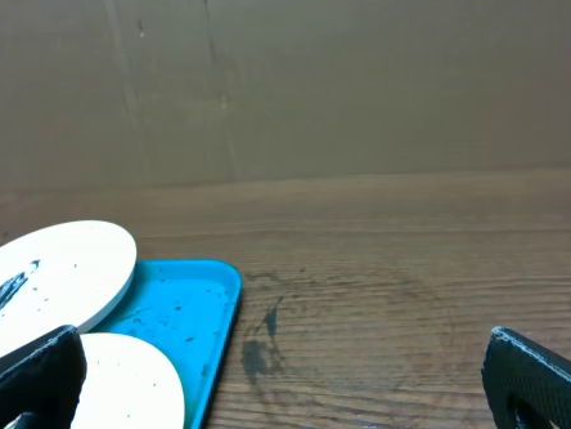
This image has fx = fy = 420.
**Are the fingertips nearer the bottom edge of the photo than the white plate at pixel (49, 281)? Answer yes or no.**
Yes.

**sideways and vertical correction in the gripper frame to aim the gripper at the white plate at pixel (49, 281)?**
The in-plane displacement from the gripper axis to the white plate at pixel (49, 281) amounts to 24.1 centimeters to the left and 18.6 centimeters down.

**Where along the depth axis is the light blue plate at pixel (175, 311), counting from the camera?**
Approximately 38.3 centimeters.

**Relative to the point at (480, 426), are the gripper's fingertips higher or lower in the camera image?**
In the camera image, the gripper's fingertips appear higher than the point at (480, 426).

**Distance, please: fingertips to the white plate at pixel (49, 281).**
It measures 41.1 centimeters.

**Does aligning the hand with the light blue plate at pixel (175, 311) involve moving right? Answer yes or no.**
No.

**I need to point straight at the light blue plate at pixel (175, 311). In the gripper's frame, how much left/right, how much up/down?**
The gripper should go 9.9 centimeters to the left and 18.5 centimeters down.

